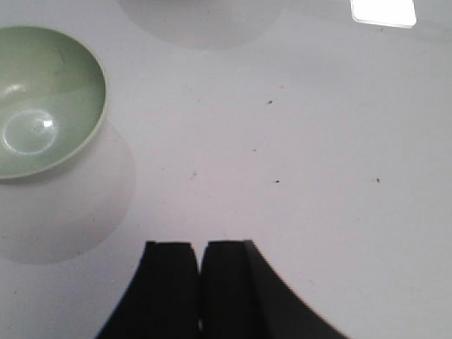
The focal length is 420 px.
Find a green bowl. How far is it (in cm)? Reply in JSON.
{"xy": [13, 101], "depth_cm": 38.0}
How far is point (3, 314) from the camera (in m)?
0.300
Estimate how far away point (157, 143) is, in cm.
37.1
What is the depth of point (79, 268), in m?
0.319
